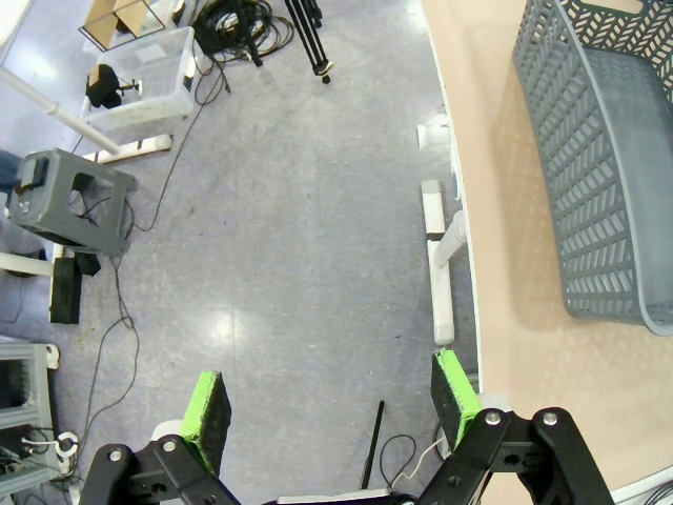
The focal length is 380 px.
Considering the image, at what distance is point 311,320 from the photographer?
3.897 feet

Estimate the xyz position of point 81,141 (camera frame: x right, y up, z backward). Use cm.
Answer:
(-123.1, 54.7, -150.7)

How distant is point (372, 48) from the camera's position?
1.316 meters

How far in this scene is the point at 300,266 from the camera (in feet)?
4.006

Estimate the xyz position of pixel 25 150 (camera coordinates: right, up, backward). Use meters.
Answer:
(-1.805, 0.602, -1.635)

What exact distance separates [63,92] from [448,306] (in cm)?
225.4

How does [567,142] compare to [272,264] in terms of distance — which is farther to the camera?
[272,264]

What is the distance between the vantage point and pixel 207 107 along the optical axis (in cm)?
138.3

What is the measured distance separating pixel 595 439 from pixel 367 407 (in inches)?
36.28

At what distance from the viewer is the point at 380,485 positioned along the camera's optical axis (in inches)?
42.03

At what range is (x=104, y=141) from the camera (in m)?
1.271

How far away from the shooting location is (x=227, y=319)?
4.039 feet

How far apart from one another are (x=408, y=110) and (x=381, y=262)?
0.543 m

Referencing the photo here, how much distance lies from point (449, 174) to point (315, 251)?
508 millimetres

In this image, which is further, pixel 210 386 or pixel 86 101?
pixel 86 101

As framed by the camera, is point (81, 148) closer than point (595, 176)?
No

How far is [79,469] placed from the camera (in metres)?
1.233

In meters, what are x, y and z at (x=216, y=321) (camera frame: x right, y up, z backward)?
(-0.402, -0.228, -1.236)

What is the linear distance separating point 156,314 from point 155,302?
0.043m

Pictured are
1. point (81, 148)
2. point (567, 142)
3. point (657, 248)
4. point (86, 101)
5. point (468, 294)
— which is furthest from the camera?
point (81, 148)

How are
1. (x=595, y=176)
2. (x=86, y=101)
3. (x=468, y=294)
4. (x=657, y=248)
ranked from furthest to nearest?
(x=86, y=101), (x=468, y=294), (x=657, y=248), (x=595, y=176)

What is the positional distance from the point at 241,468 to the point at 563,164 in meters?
1.300

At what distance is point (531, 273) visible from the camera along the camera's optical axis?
292 mm
